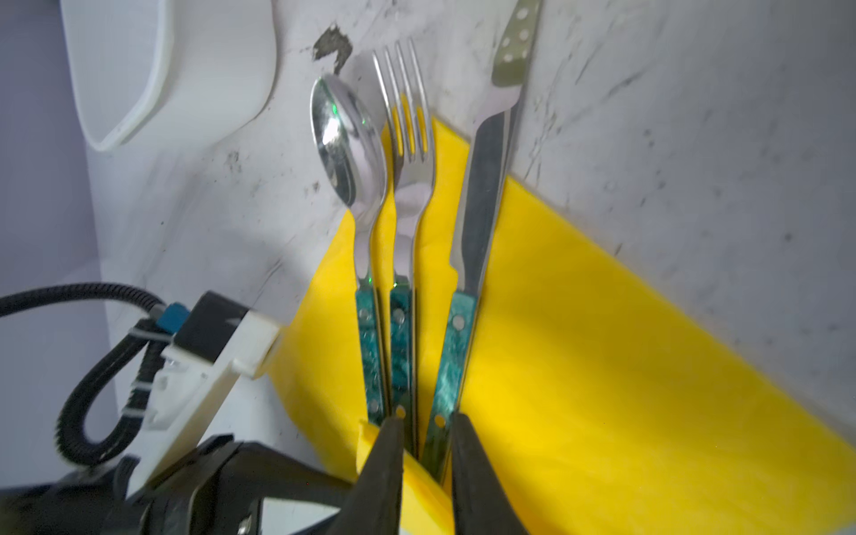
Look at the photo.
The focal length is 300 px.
Is the spoon at (343,129) farther from the gripper's fingertips than 250 mm, taking the shortest straight path? -> nope
As the camera sees it, how much left or right, up or down, and forward or back does the spoon at (343,129) need to travel to get to the fork at (414,171)? I need it in millimeters. -> right 33 mm, down 17 mm, forward 7 mm
